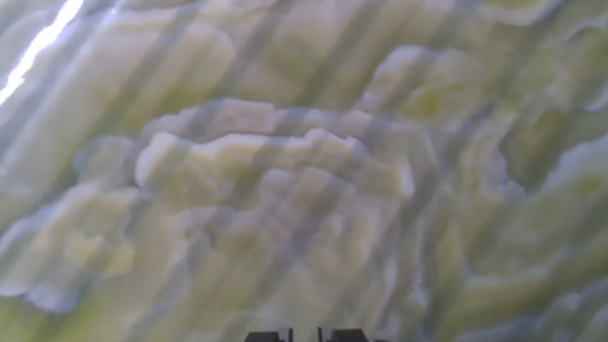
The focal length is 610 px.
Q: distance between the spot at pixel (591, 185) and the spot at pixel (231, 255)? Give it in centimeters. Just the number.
18.3
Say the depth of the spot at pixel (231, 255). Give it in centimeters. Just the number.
31.0
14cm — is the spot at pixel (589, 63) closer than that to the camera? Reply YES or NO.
NO.
